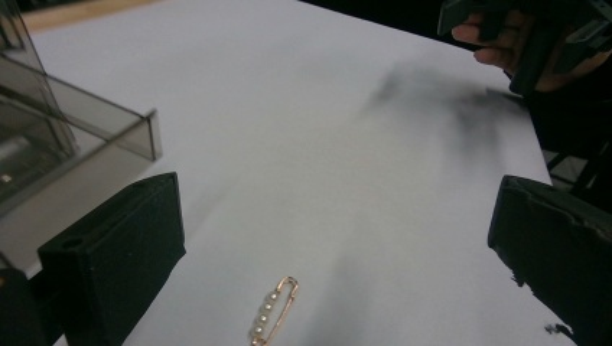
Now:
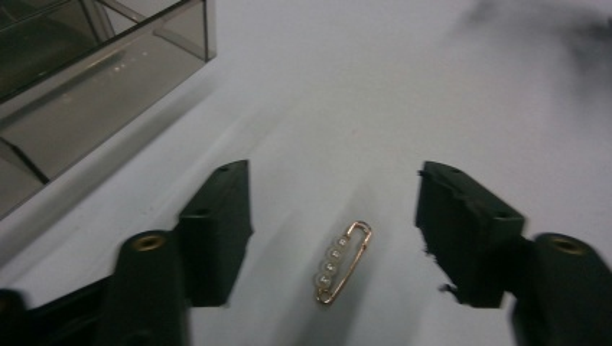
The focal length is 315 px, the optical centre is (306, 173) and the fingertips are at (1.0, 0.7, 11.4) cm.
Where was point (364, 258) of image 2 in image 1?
[293, 308]
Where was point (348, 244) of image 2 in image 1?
[279, 297]
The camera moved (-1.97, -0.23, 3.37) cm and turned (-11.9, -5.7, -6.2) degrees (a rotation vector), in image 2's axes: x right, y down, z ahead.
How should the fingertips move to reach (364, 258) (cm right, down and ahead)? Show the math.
Same point in image 1: (293, 308)
Lens distortion: small
With the camera's turn undone = (293, 308) rotated by (11.9, 5.7, 6.2) degrees = (314, 236)
Disparity in x = 314 - 364 = -50 px
Pixels from centre = 314 - 306 = 8 px
Depth = (focal length * move right - pixels from centre * move ahead) / disparity = (315 * (-1.97) - 8 * 3.37) / (-50) = (-620.55 - 26.96) / (-50) = -647.51 / (-50) = 13.0 cm
Right of the camera = (x - centre x) * depth / focal length = (364 - 306) * 13.0 / 315 = 2.4 cm
Down from the camera = (y - centre y) * depth / focal length = (258 - 173) * 13.0 / 315 = 3.5 cm
From the fingertips = (right, down, depth) - fingertips = (2.4, 3.5, 13.0) - (1.0, 0.7, 11.4) = (1.4, 2.8, 1.6) cm
Would the fingertips close on that exact spot? no
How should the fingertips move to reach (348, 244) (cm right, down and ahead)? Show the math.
Same point in image 1: (279, 297)
Lens distortion: small
With the camera's turn undone = (279, 297) rotated by (11.9, 5.7, 6.2) degrees = (302, 224)
Disparity in x = 302 - 348 = -46 px
Pixels from centre = 302 - 306 = -4 px
Depth = (focal length * move right - pixels from centre * move ahead) / disparity = (315 * (-1.97) - (-4) * 3.37) / (-46) = (-620.55 - (-13.48)) / (-46) = -607.07 / (-46) = 13.2 cm
Right of the camera = (x - centre x) * depth / focal length = (348 - 306) * 13.2 / 315 = 1.8 cm
Down from the camera = (y - centre y) * depth / focal length = (244 - 173) * 13.2 / 315 = 3.0 cm
From the fingertips = (right, down, depth) - fingertips = (1.8, 3.0, 13.2) - (1.0, 0.7, 11.4) = (0.8, 2.3, 1.8) cm
Would the fingertips close on that exact spot? no
